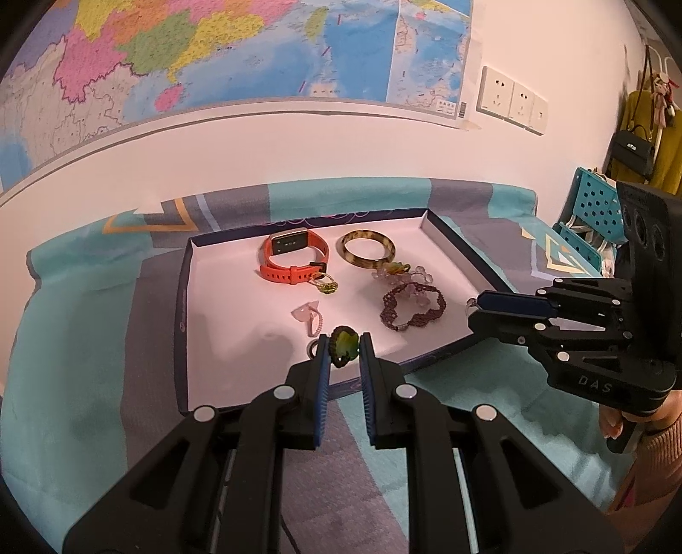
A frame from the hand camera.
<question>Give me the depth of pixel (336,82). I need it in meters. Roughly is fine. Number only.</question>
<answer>0.26</answer>
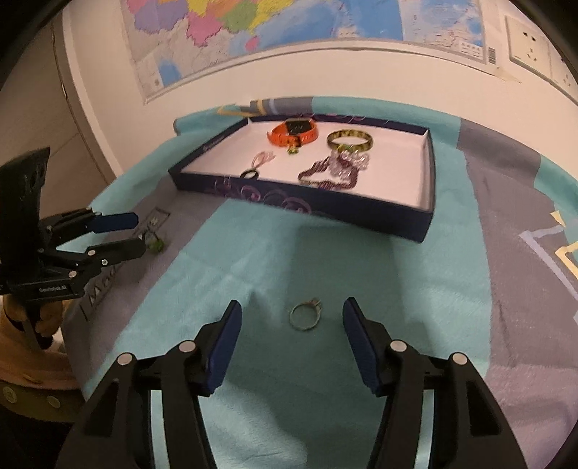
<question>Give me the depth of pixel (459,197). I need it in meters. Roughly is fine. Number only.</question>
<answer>0.17</answer>
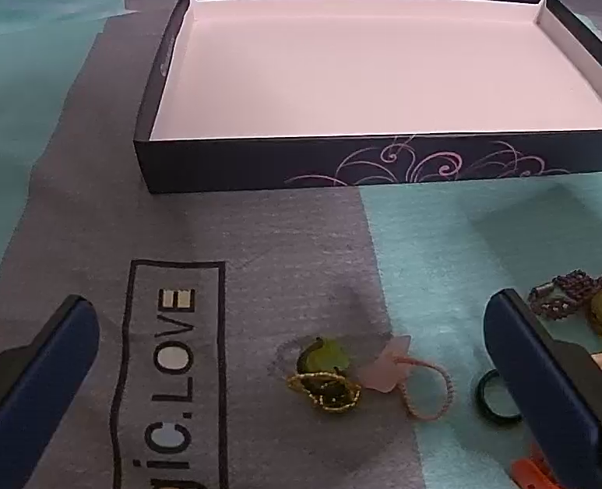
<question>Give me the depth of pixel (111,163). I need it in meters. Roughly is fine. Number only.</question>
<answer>0.24</answer>
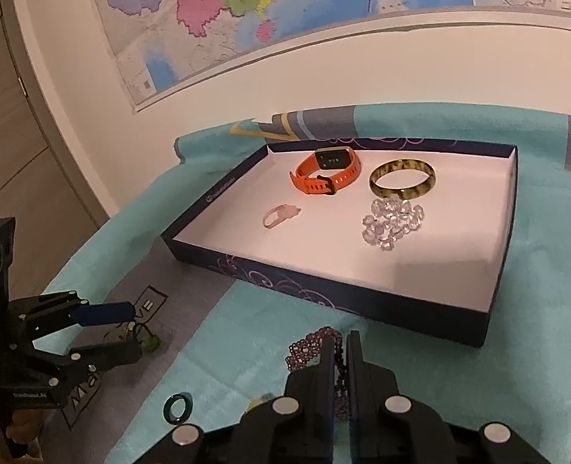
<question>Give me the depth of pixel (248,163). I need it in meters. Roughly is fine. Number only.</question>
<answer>0.40</answer>
